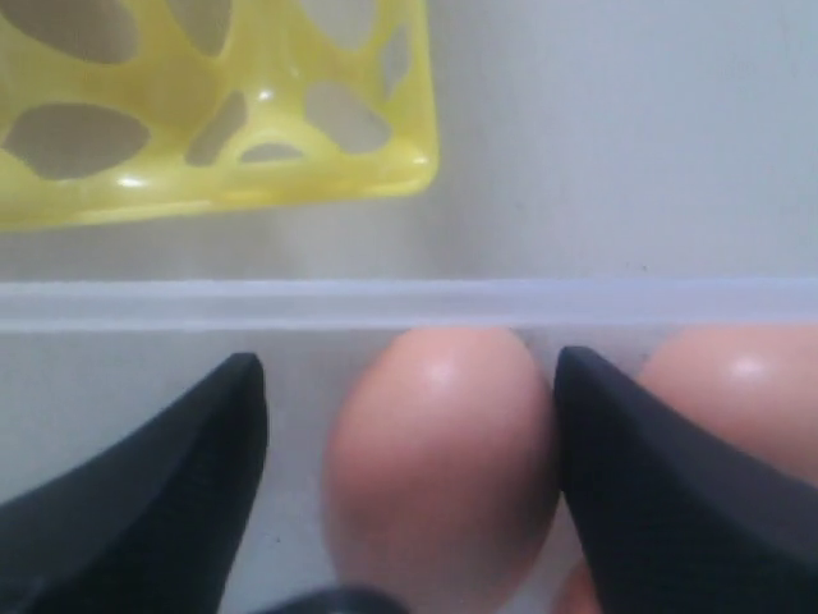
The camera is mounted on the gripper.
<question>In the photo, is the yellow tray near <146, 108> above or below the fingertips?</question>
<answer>In the photo, the yellow tray near <146, 108> is above the fingertips.</answer>
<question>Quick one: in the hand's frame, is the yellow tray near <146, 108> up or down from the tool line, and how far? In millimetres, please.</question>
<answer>Move the gripper 59 mm up.</answer>
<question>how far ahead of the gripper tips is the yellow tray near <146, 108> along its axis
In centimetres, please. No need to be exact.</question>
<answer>3 cm from the fingertips.</answer>
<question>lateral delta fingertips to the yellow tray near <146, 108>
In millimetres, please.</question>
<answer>Should be 55 mm left.</answer>
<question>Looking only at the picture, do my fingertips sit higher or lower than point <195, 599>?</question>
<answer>The fingertips are higher in the picture.</answer>
